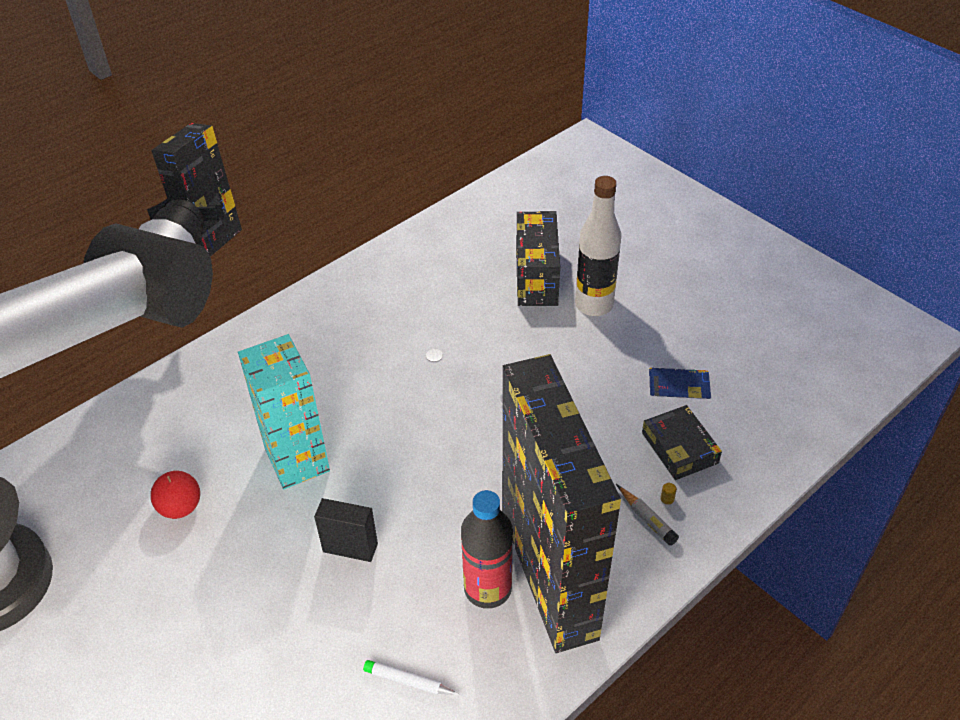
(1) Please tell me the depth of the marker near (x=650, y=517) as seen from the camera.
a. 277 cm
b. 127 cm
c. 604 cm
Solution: b
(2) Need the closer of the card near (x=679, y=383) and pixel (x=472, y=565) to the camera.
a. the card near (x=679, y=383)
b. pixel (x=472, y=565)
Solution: b
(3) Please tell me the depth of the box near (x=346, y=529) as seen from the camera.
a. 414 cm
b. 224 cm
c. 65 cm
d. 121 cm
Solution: d
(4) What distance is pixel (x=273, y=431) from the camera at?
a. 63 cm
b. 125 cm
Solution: b
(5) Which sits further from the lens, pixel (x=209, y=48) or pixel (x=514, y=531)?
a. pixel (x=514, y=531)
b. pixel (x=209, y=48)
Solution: b
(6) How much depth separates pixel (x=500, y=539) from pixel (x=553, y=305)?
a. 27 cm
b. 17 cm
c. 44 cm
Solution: c
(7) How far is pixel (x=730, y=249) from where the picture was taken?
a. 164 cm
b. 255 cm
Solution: a
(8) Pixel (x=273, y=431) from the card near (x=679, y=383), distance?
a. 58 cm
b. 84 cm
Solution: a
